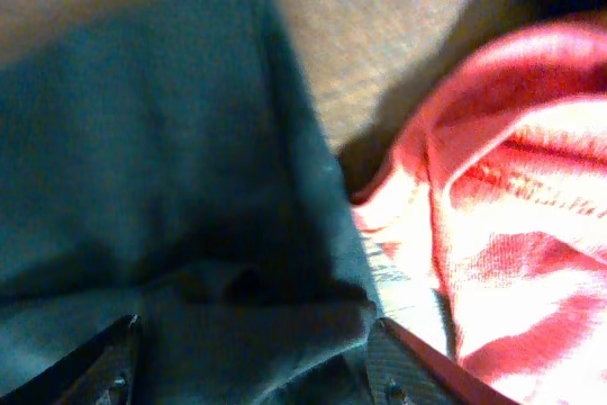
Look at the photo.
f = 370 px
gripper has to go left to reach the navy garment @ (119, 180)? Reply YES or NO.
YES
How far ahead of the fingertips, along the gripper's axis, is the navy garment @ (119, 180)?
Counting only the direction the gripper points, the navy garment @ (119, 180) is ahead of the jaw tips by 3.5 centimeters.
